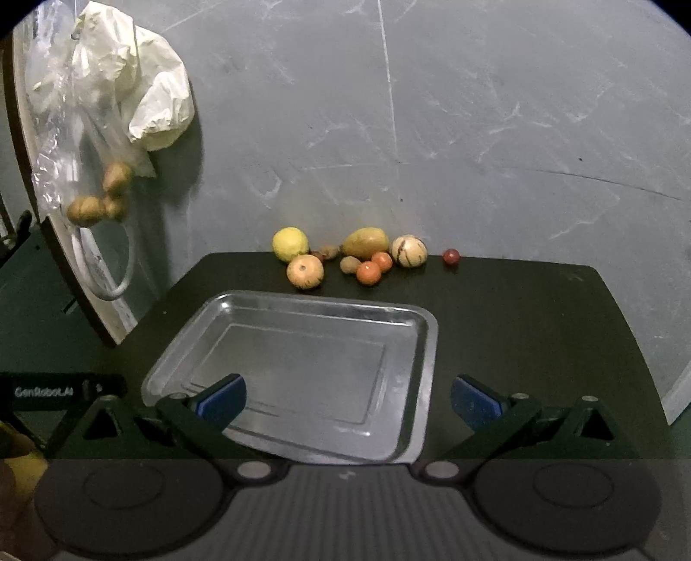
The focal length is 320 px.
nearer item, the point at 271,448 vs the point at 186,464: the point at 186,464
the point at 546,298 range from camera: 36.7 cm
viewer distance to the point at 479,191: 39.9 cm
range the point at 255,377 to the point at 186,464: 28.3 cm
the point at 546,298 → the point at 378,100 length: 33.9 cm
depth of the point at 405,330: 35.2 cm
